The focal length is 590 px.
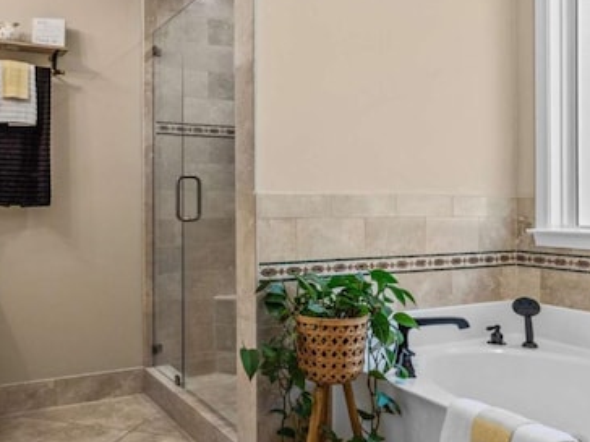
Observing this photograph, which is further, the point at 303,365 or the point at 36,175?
the point at 36,175

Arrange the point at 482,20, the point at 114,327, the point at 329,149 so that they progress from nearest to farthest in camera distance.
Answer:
the point at 329,149, the point at 482,20, the point at 114,327

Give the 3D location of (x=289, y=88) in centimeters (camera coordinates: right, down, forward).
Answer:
(-2, -49, 217)

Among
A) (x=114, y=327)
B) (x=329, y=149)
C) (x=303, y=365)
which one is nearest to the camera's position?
(x=303, y=365)

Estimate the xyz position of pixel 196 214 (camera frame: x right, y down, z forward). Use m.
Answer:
(-0.53, -0.04, 3.14)

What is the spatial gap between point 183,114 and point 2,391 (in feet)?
5.60

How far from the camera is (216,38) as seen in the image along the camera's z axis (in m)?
3.07

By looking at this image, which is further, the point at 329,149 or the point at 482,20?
the point at 482,20

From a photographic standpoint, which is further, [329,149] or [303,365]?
[329,149]

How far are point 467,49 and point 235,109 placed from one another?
1.14 meters

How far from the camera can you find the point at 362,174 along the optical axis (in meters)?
2.35

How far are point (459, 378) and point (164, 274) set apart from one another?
1699 millimetres

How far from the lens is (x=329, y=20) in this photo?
2.25 m

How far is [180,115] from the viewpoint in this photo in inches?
125

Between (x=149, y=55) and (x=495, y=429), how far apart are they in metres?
2.64

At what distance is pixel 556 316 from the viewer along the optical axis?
8.69 feet

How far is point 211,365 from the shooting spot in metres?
2.98

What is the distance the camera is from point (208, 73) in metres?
3.12

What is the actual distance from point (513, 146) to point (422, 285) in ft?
2.76

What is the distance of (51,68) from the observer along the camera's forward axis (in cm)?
302

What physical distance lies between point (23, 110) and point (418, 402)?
2.25m

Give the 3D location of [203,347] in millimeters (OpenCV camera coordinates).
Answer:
(-477, 651, 3066)

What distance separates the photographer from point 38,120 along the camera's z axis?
293 centimetres
